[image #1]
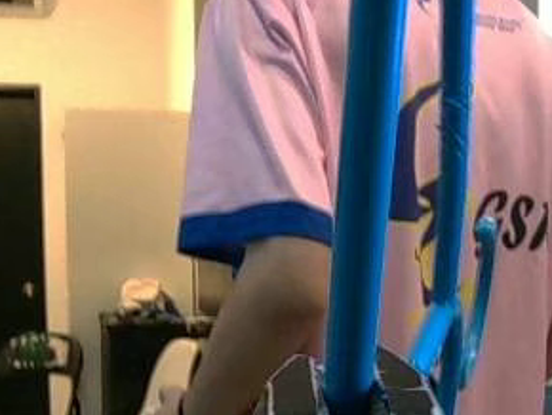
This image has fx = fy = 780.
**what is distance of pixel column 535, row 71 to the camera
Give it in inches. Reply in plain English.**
Around 34.3 inches.

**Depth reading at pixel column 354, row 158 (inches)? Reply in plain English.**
It's about 3.5 inches away.

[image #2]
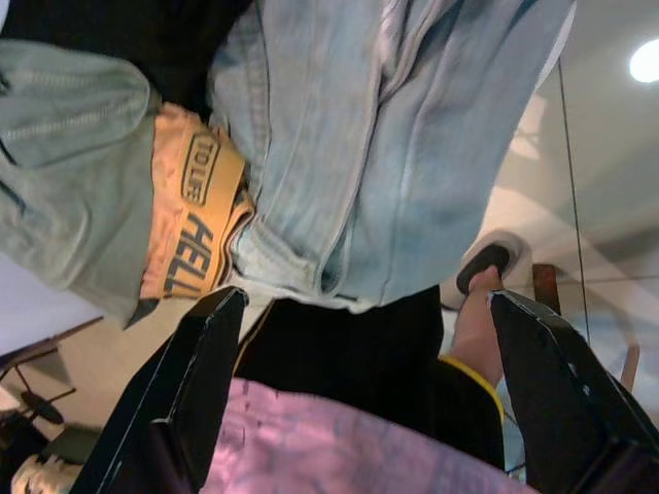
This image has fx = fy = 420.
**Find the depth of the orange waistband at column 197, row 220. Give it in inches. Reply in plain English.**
8.9 inches.

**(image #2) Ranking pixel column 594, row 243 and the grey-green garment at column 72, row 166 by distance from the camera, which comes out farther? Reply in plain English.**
The farther one is pixel column 594, row 243.

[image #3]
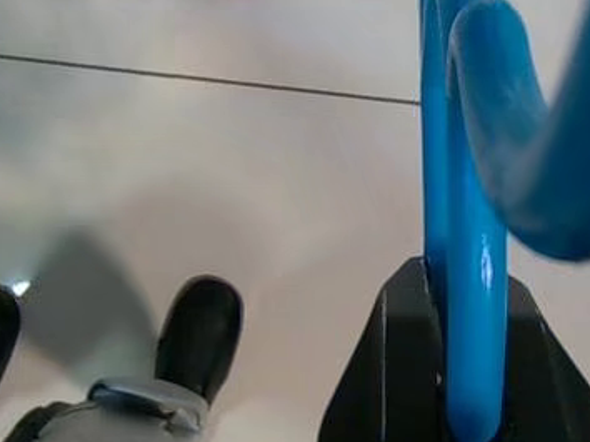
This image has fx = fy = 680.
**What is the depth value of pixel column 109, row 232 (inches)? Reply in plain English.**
Approximately 27.0 inches.

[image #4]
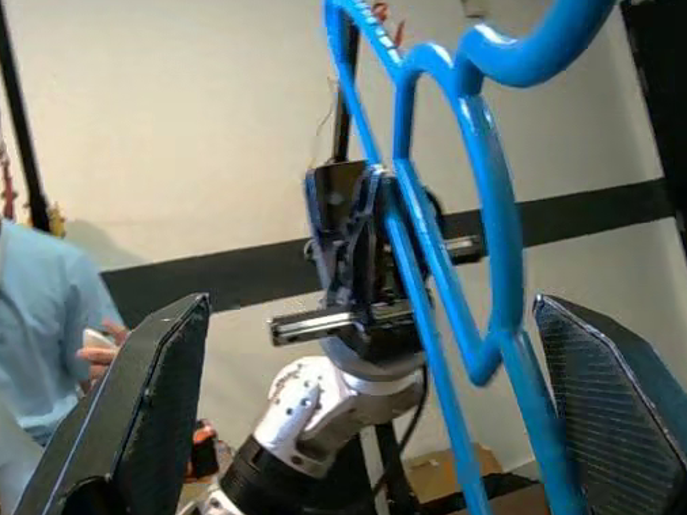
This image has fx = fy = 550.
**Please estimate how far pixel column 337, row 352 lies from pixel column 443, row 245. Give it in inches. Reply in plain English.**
Just about 6.0 inches.

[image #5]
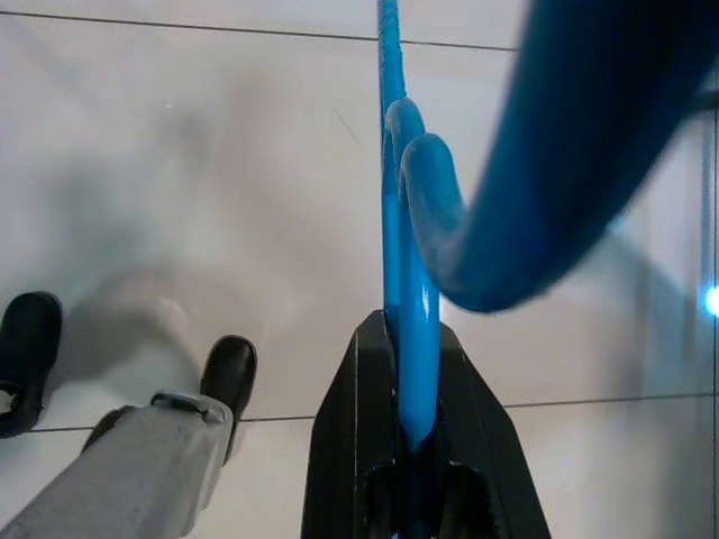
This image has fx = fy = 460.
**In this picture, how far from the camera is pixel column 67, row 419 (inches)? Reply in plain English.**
About 24.8 inches from the camera.

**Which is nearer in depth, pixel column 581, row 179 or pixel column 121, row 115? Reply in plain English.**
It looks like pixel column 581, row 179 is nearer.

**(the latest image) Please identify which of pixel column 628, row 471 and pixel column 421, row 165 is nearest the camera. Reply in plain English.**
Going with pixel column 421, row 165.

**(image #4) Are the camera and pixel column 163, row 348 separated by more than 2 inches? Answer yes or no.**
Yes.

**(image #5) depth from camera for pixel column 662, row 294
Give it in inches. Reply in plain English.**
It's about 33.4 inches away.

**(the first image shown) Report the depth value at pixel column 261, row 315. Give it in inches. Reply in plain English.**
Roughly 27.3 inches.

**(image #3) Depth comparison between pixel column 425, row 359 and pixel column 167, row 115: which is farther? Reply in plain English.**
My answer is pixel column 167, row 115.

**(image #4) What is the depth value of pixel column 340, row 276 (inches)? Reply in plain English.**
About 10.8 inches from the camera.

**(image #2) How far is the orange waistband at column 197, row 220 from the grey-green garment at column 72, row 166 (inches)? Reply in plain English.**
It comes to 2.6 inches.

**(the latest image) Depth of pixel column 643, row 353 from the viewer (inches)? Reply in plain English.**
I'd estimate 33.4 inches.

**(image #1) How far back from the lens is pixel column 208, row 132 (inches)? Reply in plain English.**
Looks like 30.2 inches.

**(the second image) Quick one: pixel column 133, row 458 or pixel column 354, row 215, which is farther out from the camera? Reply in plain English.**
It's pixel column 354, row 215.

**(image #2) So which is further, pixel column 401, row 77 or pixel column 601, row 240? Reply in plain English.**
Pixel column 601, row 240 is deeper.

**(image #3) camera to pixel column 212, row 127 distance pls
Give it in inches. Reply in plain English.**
It's roughly 26.9 inches from the lens.

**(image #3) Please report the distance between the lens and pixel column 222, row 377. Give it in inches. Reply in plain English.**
Approximately 25.5 inches.

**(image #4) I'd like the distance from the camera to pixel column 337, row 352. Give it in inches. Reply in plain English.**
Roughly 11.3 inches.

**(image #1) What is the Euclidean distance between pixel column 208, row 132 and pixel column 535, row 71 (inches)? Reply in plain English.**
Best guess: 14.8 inches.

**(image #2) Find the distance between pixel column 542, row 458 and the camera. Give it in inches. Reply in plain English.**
It's roughly 3.3 inches from the lens.

